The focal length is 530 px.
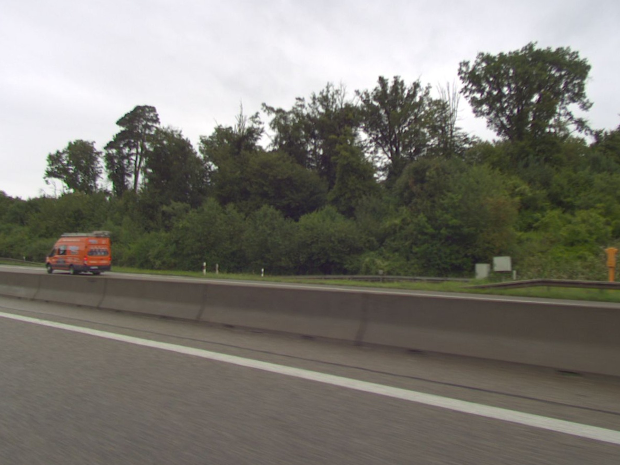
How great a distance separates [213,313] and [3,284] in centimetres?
1099

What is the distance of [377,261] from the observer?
1789 inches

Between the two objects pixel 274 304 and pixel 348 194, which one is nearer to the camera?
pixel 274 304

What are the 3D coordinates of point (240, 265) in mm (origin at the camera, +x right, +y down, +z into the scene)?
(-7157, 3250, 53726)

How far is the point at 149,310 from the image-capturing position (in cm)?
1173

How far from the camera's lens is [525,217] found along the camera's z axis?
2171 inches

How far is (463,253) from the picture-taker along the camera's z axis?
43.3 m

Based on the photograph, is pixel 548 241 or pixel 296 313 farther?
pixel 548 241

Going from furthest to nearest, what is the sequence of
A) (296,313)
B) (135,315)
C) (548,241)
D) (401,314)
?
(548,241) → (135,315) → (296,313) → (401,314)

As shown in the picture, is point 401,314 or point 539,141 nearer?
point 401,314

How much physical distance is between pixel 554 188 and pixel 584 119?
29824 millimetres

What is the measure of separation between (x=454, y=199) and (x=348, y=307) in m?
38.3

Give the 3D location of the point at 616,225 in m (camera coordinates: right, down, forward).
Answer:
(26.27, -0.62, 45.99)

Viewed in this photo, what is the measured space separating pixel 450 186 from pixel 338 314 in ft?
127

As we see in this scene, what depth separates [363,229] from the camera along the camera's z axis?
4957cm

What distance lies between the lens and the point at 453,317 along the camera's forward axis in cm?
733

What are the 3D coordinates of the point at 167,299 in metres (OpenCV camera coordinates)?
(-3.18, 1.45, 11.59)

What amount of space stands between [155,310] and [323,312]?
4625 millimetres

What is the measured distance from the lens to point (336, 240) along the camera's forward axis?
4755cm

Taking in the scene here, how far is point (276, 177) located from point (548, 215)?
109 ft

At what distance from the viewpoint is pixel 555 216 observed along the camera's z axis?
4770cm

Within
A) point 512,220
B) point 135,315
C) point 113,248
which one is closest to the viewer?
point 135,315

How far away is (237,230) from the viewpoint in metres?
54.7
